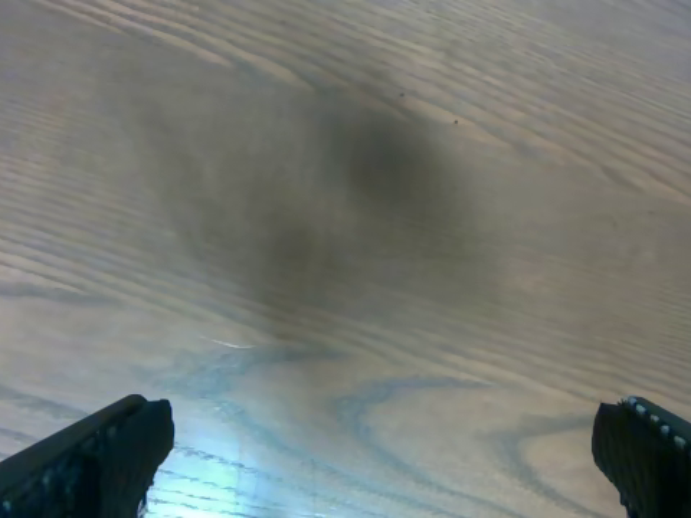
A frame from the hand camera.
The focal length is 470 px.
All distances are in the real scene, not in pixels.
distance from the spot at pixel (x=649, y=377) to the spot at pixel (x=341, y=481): 9.4 inches
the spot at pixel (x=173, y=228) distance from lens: 12.4 inches
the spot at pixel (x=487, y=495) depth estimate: 11.8 inches
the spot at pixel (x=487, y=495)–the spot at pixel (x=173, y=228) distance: 10.7 inches
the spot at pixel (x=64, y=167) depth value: 12.5 inches
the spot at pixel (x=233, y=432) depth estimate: 11.5 inches
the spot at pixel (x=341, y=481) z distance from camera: 11.5 inches
